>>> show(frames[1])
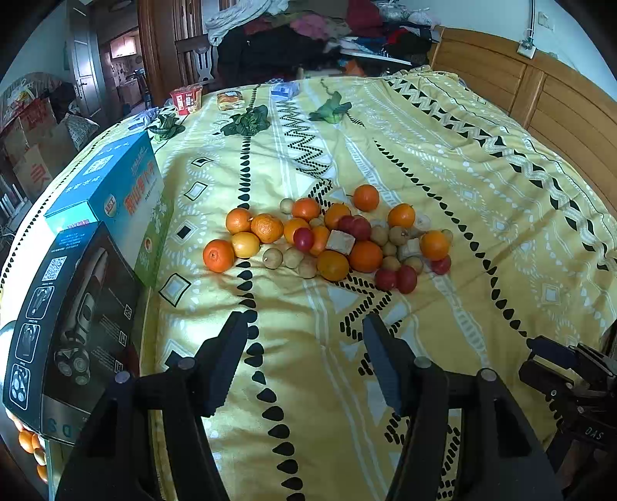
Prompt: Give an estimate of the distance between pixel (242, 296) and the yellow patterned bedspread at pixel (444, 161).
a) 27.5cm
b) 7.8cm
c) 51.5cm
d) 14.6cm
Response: c

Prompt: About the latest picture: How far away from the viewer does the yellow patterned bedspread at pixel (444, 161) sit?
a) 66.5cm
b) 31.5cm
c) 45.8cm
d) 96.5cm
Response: c

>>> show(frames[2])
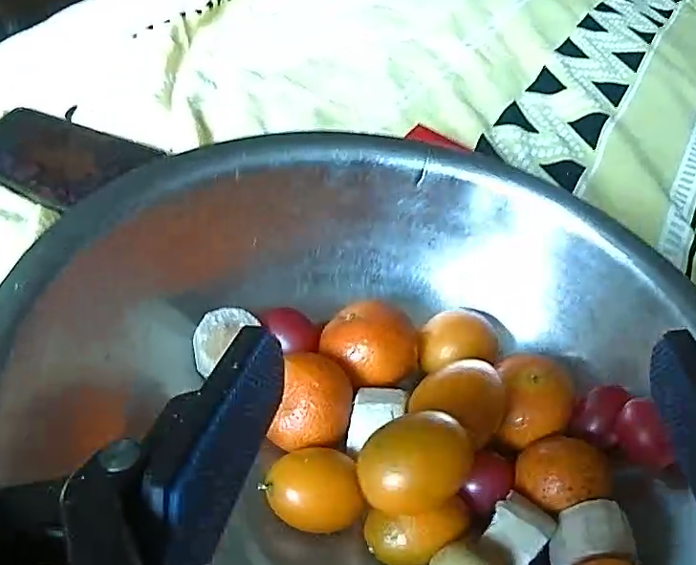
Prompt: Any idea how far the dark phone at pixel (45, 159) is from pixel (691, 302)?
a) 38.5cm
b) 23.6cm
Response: a

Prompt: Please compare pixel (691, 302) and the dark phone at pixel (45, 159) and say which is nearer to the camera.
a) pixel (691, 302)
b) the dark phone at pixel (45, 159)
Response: a

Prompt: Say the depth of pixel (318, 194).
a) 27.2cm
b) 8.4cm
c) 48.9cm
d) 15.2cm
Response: a

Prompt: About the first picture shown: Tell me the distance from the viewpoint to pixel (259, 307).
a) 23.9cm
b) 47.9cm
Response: a

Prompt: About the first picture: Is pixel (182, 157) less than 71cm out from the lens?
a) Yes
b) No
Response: a

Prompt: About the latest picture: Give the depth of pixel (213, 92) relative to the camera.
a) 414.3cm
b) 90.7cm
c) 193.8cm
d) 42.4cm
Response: d

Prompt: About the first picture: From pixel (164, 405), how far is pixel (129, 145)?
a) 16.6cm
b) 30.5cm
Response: b

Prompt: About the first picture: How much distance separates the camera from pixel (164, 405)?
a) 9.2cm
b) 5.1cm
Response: b

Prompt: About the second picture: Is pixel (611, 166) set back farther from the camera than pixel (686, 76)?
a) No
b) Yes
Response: a

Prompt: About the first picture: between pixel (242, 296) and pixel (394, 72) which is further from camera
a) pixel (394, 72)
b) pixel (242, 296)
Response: a

